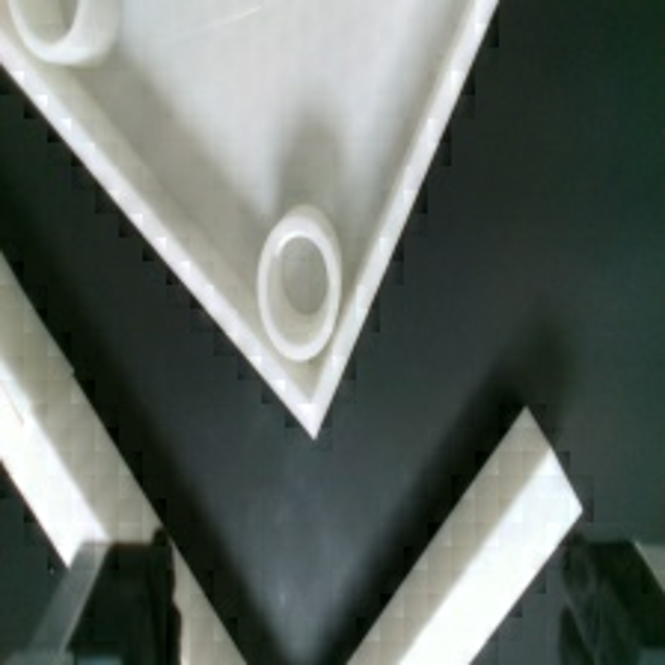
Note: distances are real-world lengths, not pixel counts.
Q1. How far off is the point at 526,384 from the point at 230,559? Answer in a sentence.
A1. The point at 230,559 and the point at 526,384 are 14.6 centimetres apart.

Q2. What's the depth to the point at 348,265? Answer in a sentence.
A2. From the lens, the point at 348,265 is about 20.7 centimetres away.

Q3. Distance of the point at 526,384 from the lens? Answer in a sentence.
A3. The point at 526,384 appears at a camera distance of 21.1 centimetres.

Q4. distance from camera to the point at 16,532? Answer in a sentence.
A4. The image puts the point at 16,532 at a depth of 23.3 centimetres.

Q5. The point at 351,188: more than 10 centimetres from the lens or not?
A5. Yep

